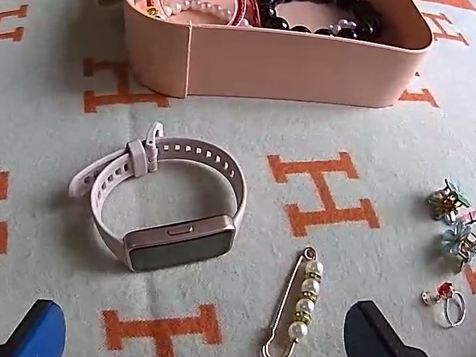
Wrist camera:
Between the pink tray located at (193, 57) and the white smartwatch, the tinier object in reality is the white smartwatch.
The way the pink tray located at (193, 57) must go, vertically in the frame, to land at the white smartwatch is down.
